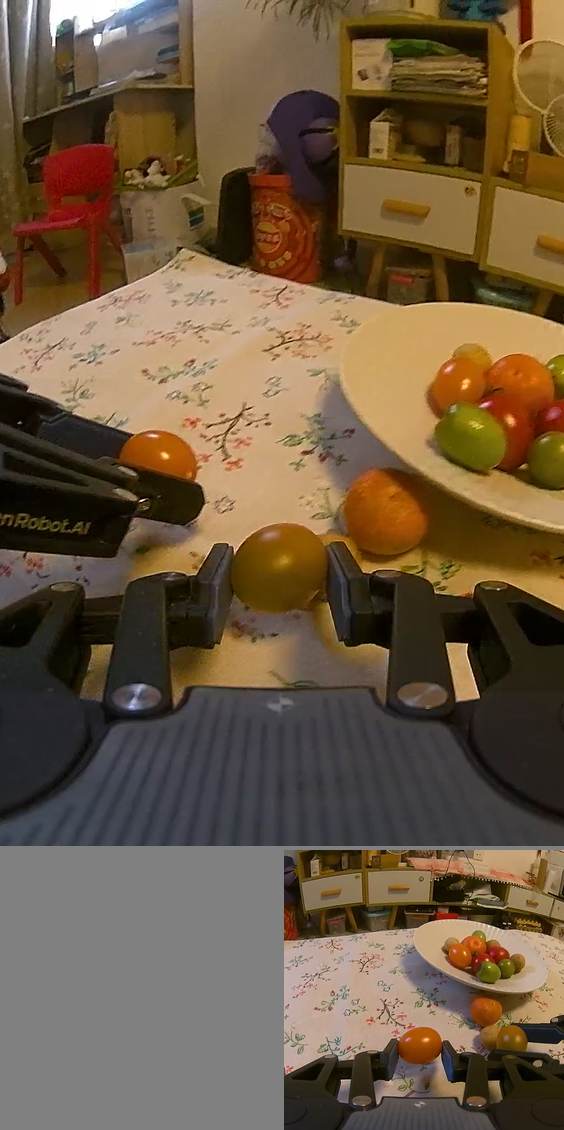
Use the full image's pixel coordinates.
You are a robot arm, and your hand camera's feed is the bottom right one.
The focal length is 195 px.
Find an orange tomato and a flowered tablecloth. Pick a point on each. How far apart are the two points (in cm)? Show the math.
Orange tomato: pixel (419, 1045), depth ≈ 13.9 cm
Flowered tablecloth: pixel (326, 988), depth ≈ 24.5 cm
Gap in the image plane ≈ 13.6 cm
Depth gap = 24.5 - 13.9 = 10.6 cm
Distance = sqrt(gap in the image plane^2 + depth gap^2) = sqrt(13.6^2 + 10.6^2) = 17.2 cm
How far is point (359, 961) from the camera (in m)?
0.29
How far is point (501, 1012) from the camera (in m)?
0.20
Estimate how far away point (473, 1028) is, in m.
0.21
